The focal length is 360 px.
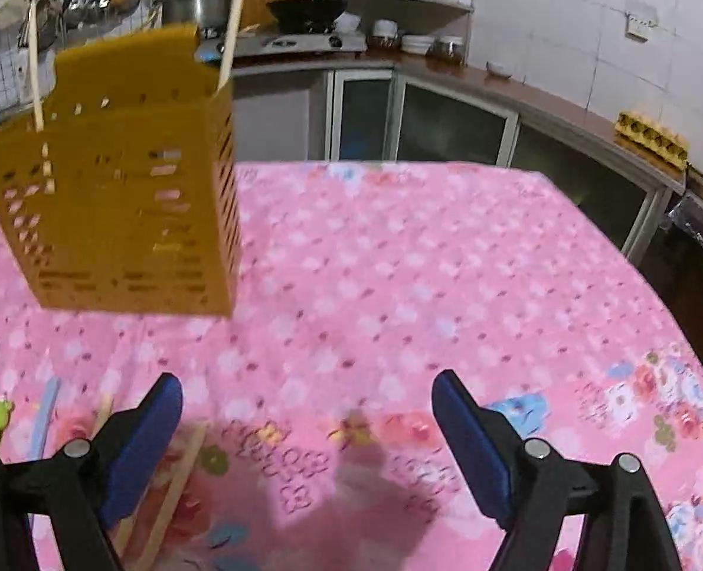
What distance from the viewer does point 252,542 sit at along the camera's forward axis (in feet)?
0.402

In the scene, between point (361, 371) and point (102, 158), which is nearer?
point (102, 158)

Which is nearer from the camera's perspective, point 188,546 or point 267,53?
point 188,546

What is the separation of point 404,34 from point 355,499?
206.0 centimetres

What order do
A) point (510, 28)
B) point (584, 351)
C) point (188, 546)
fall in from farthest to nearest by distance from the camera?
point (510, 28) > point (584, 351) > point (188, 546)

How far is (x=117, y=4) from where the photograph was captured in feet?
2.681

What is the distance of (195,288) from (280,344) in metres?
0.060

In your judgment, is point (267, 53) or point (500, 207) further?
point (267, 53)

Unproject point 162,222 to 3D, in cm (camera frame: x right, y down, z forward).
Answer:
(-9.6, -3.2, 16.6)

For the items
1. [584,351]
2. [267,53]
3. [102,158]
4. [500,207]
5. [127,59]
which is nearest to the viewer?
[102,158]

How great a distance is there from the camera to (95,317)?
7.66 inches

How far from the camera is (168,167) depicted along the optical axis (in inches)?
5.80

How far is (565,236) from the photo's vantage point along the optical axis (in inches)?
13.20

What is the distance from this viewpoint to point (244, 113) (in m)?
1.038

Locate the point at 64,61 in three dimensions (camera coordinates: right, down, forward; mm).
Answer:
(-182, -148, 146)

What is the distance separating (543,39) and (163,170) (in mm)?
1726

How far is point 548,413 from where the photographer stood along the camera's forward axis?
0.605ft

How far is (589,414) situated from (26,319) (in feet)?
1.264

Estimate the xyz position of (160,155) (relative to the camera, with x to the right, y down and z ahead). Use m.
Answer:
(-0.086, -0.060, 0.142)

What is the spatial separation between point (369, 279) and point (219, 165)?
0.418 ft

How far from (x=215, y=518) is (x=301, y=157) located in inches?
52.47

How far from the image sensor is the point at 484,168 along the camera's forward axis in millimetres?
428

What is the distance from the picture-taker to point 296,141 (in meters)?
1.249
